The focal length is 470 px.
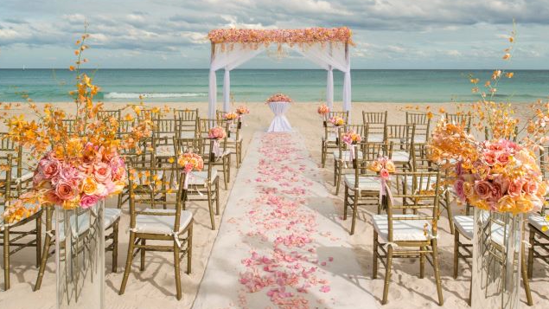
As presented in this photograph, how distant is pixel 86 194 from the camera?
216 centimetres

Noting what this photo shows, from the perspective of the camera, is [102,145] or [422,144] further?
[422,144]

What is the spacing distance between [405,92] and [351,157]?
31343 millimetres

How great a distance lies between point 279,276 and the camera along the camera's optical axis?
3909 millimetres

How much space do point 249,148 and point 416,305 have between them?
288 inches

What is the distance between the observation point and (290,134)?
41.6ft

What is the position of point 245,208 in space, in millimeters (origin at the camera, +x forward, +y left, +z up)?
(5907, 361, -679)

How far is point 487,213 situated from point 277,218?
3.33 meters

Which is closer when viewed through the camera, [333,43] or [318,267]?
[318,267]

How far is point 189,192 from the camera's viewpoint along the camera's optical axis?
5.52 m

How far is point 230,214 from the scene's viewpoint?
567cm

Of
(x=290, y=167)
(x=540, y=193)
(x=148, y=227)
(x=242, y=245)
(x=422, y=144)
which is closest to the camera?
(x=540, y=193)

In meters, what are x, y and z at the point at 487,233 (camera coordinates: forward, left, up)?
(2.31, -1.07, -0.39)

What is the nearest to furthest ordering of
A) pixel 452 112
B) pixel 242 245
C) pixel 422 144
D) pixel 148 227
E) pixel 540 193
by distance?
1. pixel 540 193
2. pixel 148 227
3. pixel 242 245
4. pixel 422 144
5. pixel 452 112

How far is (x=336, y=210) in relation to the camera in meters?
5.84

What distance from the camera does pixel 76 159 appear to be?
7.08ft

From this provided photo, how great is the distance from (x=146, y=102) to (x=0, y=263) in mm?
23887

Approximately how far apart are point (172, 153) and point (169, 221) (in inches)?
124

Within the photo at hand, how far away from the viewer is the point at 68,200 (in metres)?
2.13

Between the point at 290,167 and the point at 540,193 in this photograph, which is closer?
the point at 540,193

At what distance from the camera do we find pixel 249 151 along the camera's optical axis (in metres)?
10.2

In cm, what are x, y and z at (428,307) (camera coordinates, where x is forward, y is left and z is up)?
(349, -116, -115)

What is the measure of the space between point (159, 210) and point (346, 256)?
1781 mm
